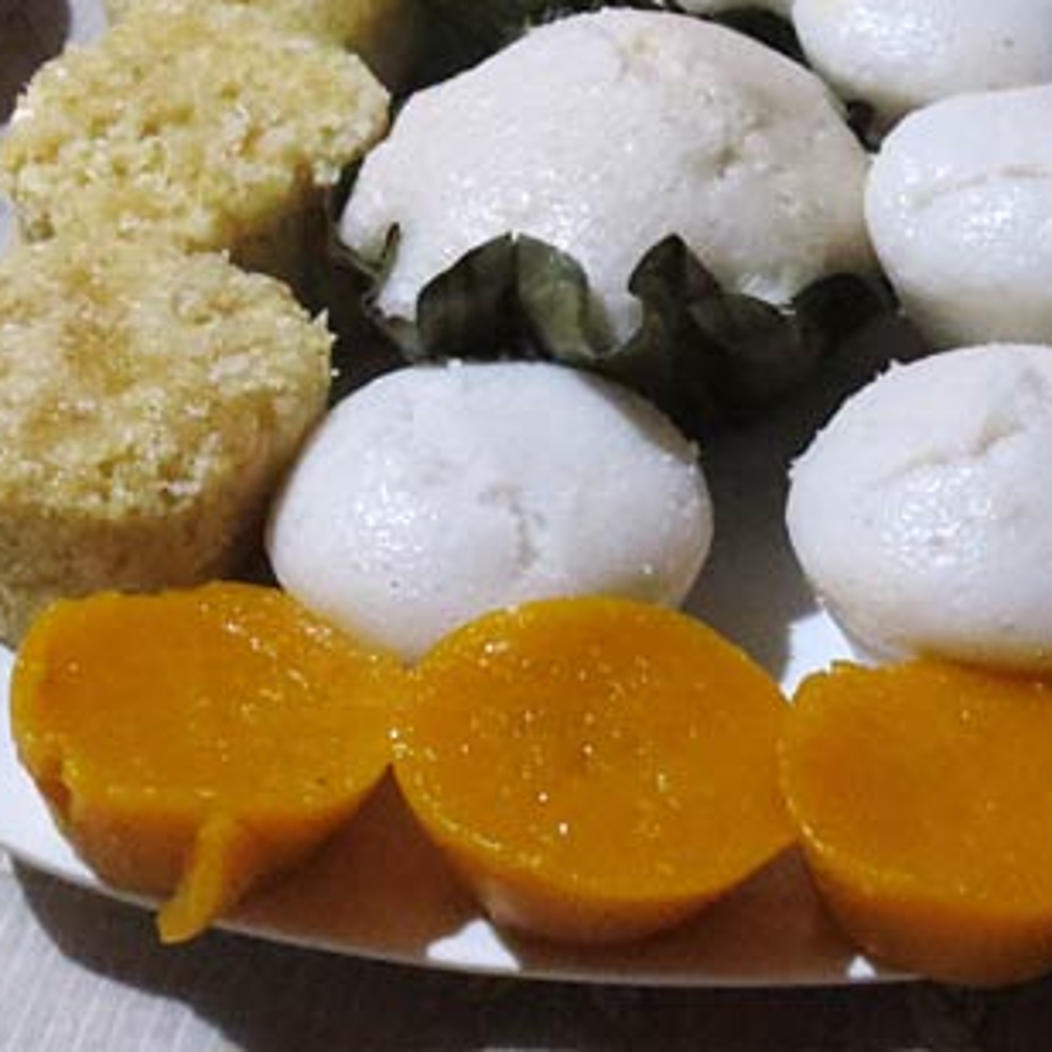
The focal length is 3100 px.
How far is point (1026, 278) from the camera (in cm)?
48.9
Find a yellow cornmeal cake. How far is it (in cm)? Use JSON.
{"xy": [93, 425], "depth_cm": 46.6}
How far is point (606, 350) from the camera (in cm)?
49.1
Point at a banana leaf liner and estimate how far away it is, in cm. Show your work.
Position in the image: (667, 339)
Edge pixels: (367, 292), (879, 312)
Size in the image = √((879 − 367)² + (312 − 292)²) = 512 px
Actual size ≈ 8.2 cm
Depth = focal length × actual size ÷ size in the image = 3100 × 8.2 ÷ 512 = 49.6 cm
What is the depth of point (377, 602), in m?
0.458
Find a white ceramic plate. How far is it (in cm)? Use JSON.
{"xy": [777, 910], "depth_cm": 43.3}
